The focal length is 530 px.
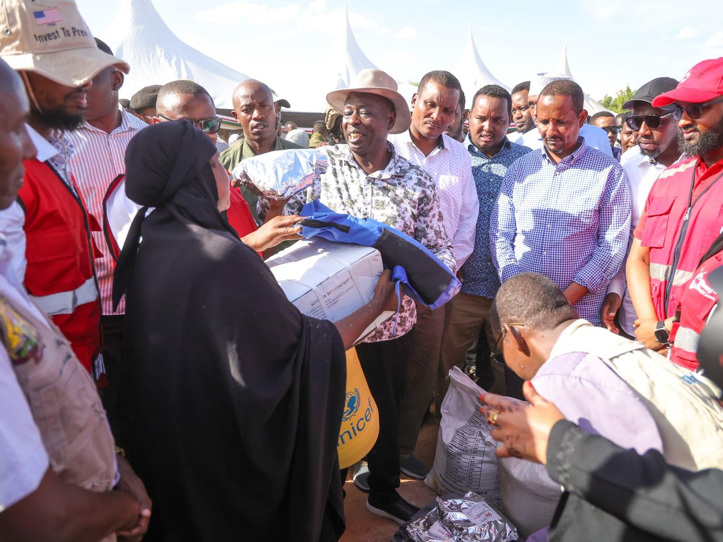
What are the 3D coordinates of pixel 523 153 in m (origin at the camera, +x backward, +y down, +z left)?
(-4.35, -0.96, -1.32)

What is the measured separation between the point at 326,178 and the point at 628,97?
2422 cm

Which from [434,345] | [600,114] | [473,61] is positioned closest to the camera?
[434,345]

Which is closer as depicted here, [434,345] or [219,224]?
[219,224]

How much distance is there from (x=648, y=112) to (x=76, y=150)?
3.64 metres

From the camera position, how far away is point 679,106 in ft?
9.61

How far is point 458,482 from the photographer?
3118 mm

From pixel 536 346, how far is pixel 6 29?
2.40m

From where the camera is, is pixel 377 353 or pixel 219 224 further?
pixel 377 353

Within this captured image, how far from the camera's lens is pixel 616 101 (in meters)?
23.6

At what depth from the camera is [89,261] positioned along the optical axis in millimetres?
2108

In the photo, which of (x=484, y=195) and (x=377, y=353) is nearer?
(x=377, y=353)

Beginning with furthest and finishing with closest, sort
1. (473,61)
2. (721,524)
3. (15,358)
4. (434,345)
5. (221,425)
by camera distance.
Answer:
(473,61) > (434,345) > (221,425) > (721,524) > (15,358)

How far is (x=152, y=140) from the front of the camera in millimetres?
1777

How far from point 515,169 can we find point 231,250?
2.65 meters

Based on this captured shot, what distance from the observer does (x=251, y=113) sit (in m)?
4.26

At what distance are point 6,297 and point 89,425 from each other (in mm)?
333

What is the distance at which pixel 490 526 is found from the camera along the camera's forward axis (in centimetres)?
261

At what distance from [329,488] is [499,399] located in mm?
856

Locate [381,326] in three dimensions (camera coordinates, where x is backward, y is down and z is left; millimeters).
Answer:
(-2708, 281, -100)

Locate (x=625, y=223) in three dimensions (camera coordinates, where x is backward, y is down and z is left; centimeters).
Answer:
(-338, -30, -167)

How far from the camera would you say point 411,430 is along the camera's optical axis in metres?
3.64

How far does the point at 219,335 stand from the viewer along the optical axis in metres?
1.65
